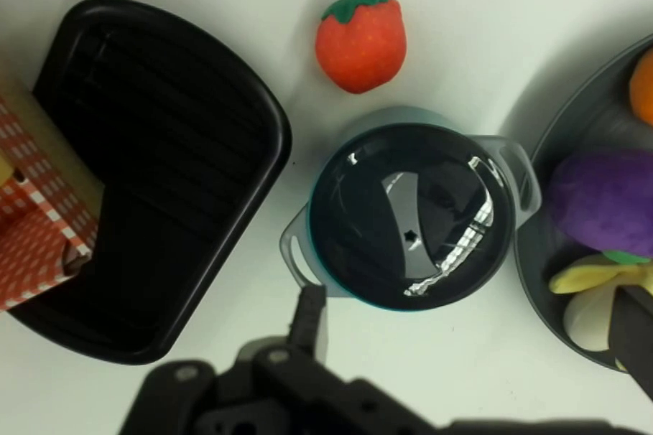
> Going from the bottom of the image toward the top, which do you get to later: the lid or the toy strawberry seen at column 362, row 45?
the toy strawberry
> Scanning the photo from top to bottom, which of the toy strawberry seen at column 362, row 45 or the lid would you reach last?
the lid
